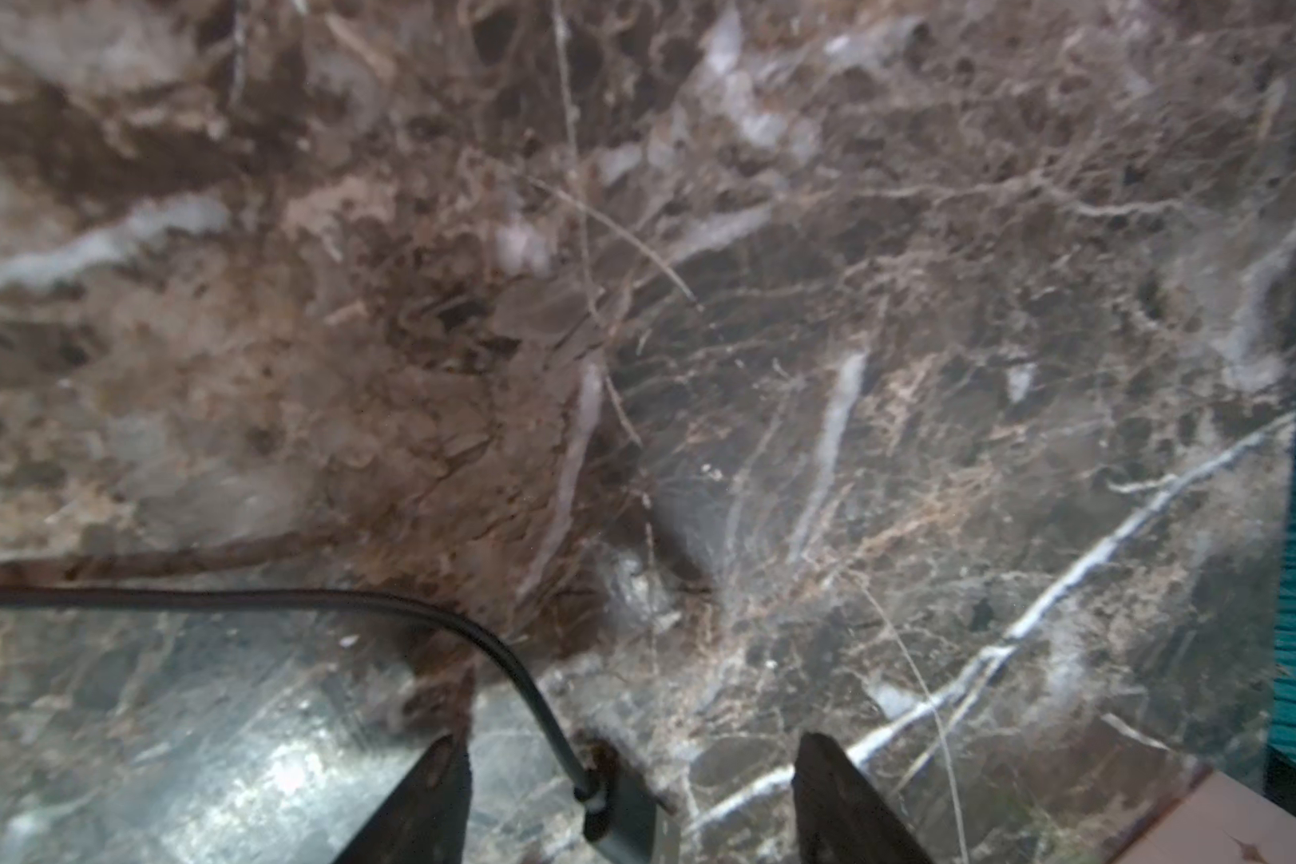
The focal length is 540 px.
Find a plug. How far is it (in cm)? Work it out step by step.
Pixel: (632, 830)
Endpoints: (608, 859), (660, 805)
Size in pixels = √((660 - 608)² + (859 - 805)²) = 75 px
Actual size ≈ 1.4 cm
Depth = focal length × actual size / size in pixels = 540 × 1.4 / 75 = 10.1 cm
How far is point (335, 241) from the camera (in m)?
0.08
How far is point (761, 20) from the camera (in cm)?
8.8
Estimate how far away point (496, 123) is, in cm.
8.0
